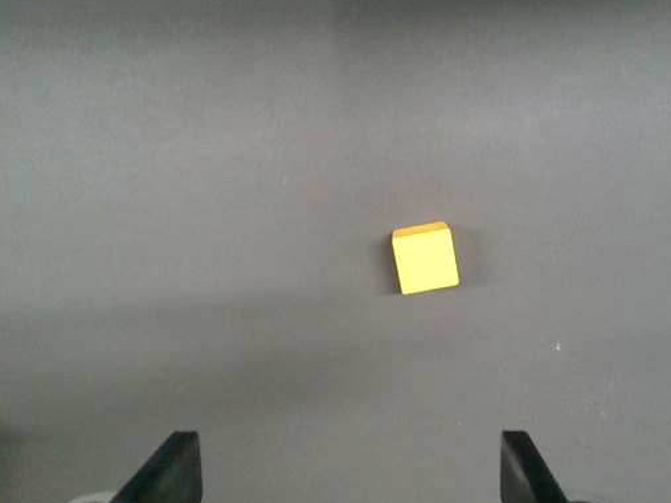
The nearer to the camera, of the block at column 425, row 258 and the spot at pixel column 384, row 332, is the block at column 425, row 258.
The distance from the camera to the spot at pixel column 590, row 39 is 43.6 centimeters.
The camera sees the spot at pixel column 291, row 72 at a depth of 46.9 centimeters.
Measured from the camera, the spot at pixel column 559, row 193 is 46.1 centimeters away.
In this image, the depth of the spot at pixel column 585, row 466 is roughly 50.5 centimeters.
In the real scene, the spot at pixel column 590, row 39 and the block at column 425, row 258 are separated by 24.2 centimeters, point to point.
